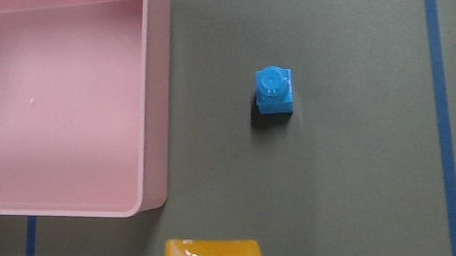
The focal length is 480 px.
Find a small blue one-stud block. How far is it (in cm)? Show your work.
Pixel: (274, 92)
Endpoints: (255, 90), (293, 90)
Size in pixels = 293 - 255 = 38 px
Actual size ≈ 3.3 cm
Depth = focal length * actual size / size in pixels = 480 * 3.3 / 38 = 41.7 cm
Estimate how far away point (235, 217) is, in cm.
44.5
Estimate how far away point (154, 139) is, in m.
0.413
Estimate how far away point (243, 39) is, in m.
0.480
